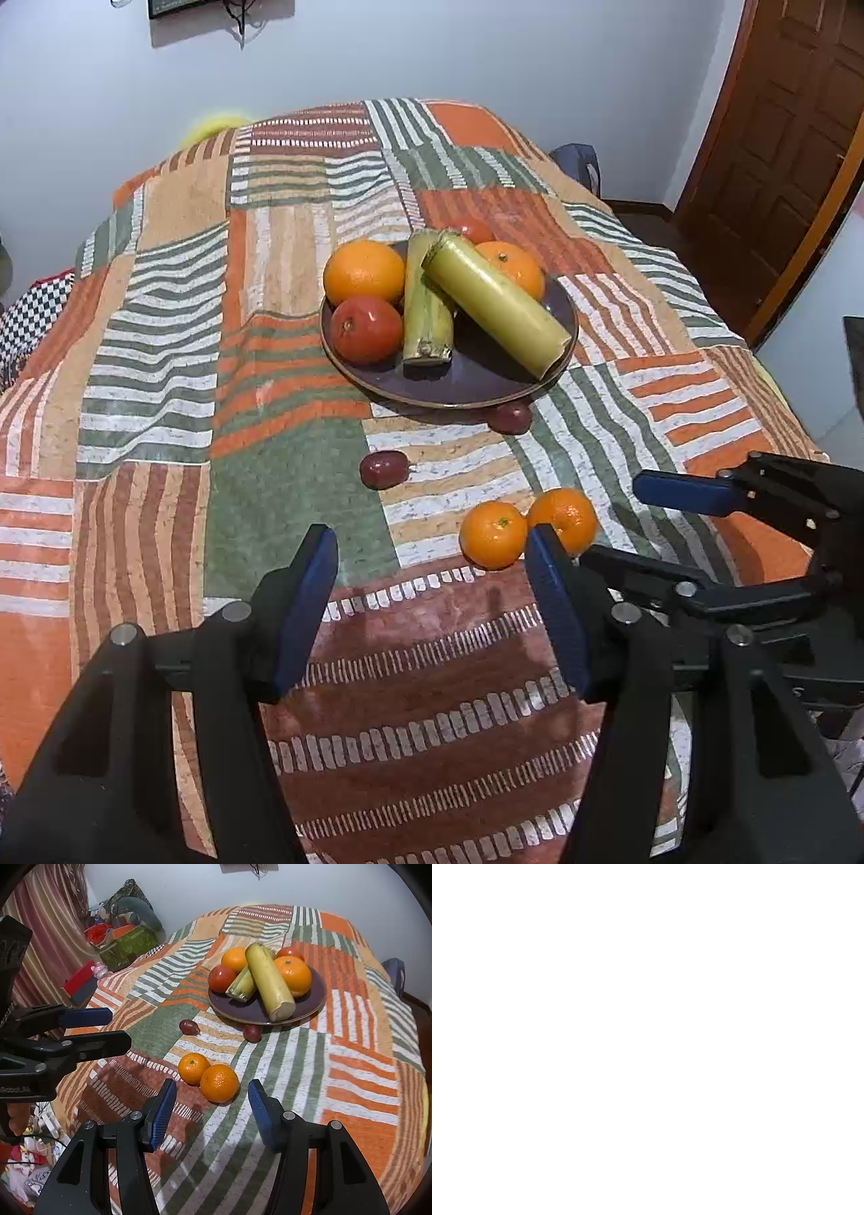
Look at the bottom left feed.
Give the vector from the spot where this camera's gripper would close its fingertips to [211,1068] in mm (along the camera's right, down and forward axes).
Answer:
(0, -13, 27)

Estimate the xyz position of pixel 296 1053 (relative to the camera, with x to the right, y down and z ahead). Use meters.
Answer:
(0.095, 0.011, 0.168)

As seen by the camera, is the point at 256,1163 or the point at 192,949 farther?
the point at 192,949

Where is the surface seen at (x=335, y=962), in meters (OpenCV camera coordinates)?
(0.266, -0.173, 0.253)

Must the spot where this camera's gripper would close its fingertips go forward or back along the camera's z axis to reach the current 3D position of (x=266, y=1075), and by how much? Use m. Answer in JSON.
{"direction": "forward", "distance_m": 0.031}

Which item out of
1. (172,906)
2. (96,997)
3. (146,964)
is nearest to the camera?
(96,997)

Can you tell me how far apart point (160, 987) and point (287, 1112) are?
1.099 feet

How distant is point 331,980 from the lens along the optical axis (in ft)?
0.717

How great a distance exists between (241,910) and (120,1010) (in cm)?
49.4

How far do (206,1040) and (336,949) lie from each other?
0.381m

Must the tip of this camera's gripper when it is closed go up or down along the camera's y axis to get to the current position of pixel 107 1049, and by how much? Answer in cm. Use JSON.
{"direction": "up", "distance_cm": 3.3}

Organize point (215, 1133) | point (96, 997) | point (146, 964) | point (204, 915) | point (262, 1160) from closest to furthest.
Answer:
point (262, 1160)
point (215, 1133)
point (96, 997)
point (146, 964)
point (204, 915)

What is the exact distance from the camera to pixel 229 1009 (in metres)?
0.234

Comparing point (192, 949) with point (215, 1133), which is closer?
point (215, 1133)

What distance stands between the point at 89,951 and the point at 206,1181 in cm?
187.1

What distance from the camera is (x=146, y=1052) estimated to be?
0.749 ft

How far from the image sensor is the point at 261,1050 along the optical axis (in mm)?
183

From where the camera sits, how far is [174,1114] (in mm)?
155

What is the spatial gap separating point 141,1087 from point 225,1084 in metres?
0.112

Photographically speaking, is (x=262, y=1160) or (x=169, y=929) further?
(x=169, y=929)

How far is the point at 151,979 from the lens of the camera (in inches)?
14.21

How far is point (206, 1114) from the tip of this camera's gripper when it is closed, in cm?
3.9

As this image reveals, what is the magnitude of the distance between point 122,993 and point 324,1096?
16.86 inches

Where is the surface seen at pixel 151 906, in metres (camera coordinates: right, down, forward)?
(-0.557, -1.276, 1.087)

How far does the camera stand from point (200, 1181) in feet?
0.341

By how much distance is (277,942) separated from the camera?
0.318 metres

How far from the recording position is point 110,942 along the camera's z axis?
106.3 centimetres
